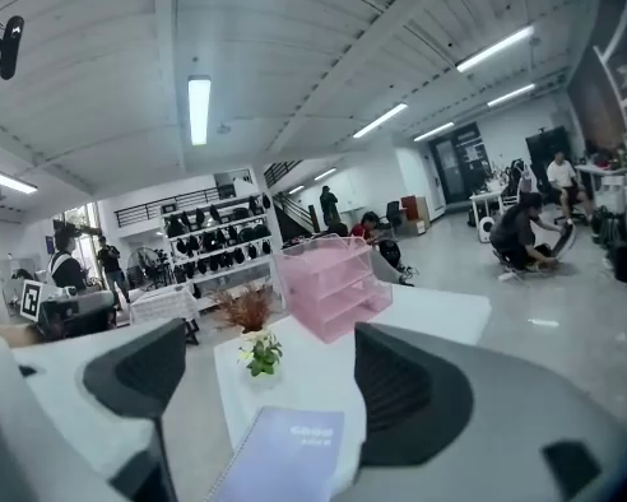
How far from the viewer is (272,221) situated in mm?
3724

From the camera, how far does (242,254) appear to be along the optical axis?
3.20 meters

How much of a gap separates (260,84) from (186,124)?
1104mm

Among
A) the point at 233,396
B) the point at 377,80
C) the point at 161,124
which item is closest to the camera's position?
the point at 233,396

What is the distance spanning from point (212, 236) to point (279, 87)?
2495 mm

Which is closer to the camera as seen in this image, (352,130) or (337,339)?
(337,339)

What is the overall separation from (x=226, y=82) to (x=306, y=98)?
1.27m

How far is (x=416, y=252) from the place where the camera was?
3635mm

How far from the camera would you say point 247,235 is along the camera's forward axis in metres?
3.28

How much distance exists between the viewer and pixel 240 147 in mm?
3190

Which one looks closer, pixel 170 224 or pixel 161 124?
pixel 161 124

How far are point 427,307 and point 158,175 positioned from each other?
414.3 cm

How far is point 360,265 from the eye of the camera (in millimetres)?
632

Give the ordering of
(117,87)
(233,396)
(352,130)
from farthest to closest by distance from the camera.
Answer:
1. (352,130)
2. (117,87)
3. (233,396)

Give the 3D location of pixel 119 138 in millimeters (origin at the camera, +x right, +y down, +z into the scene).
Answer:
(-2370, -1406, 1389)

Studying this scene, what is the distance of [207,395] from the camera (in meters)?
1.33

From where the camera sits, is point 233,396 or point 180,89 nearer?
point 233,396

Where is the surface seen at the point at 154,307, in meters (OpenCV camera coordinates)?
(-1.692, 0.678, 1.641)

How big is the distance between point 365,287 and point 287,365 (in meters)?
0.34

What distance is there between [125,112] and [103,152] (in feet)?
2.97

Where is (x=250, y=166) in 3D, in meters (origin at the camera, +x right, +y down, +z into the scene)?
(-1.260, -1.759, 3.589)

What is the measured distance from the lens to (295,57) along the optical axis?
149.0 centimetres

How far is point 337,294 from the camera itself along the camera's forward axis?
1.937 feet
